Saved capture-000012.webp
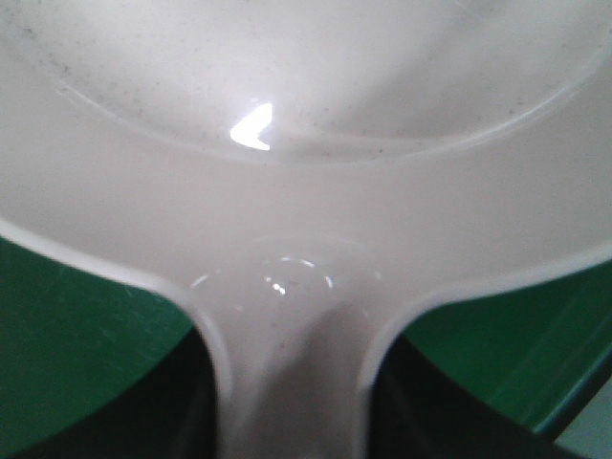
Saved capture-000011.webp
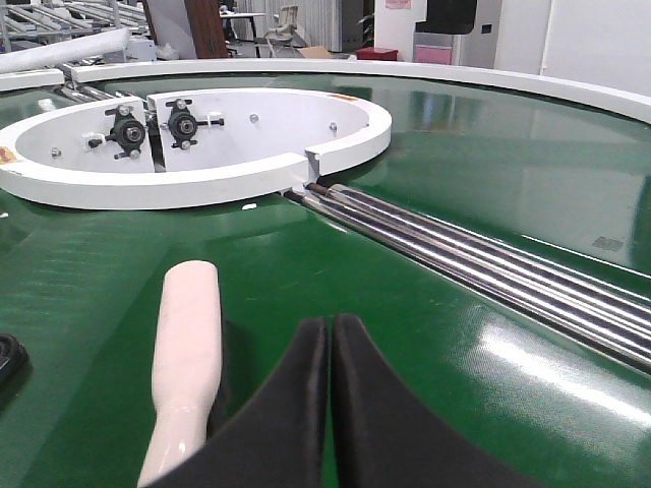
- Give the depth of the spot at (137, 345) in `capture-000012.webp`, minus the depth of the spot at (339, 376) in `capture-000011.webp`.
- 0.100 m
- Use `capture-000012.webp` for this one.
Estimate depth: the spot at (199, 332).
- approximately 0.095 m
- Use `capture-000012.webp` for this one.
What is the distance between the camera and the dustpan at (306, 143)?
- approximately 0.131 m
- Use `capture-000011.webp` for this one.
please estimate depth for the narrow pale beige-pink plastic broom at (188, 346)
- approximately 0.285 m
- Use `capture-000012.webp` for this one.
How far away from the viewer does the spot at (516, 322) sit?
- approximately 0.179 m
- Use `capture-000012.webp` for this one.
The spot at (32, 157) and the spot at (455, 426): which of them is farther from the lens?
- the spot at (32, 157)
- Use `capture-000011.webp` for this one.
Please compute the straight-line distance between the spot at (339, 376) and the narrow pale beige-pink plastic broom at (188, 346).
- approximately 0.210 m
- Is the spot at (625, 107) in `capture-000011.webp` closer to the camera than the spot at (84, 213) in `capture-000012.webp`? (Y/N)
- N
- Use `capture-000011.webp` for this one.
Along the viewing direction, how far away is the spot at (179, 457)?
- approximately 0.209 m
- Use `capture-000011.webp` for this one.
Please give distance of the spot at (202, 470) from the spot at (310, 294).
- approximately 0.377 m
